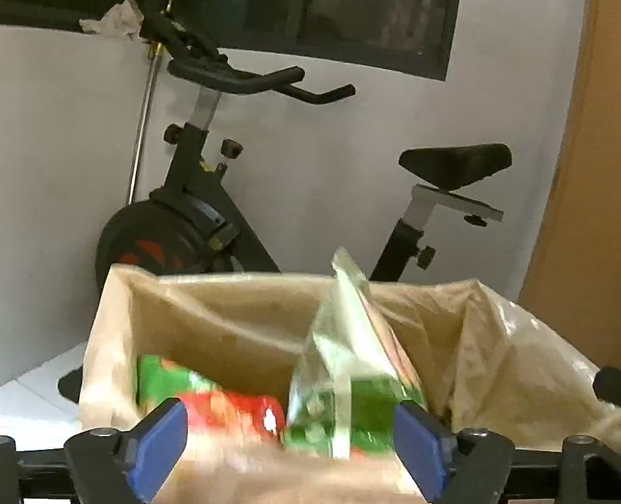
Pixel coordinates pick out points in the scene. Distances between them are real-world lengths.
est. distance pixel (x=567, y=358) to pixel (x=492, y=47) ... 104.7 centimetres
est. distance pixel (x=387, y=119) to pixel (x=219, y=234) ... 52.6 centimetres
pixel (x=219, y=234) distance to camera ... 117.8 centimetres
